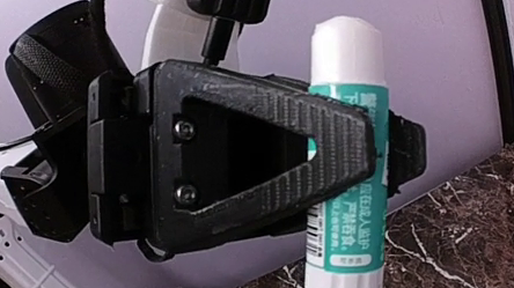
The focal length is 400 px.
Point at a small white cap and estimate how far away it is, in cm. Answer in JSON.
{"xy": [345, 43], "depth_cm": 10.4}
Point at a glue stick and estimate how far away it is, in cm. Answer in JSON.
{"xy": [345, 248], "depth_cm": 10.3}
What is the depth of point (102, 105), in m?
0.135
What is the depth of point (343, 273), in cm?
10.3
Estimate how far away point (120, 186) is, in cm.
13.3
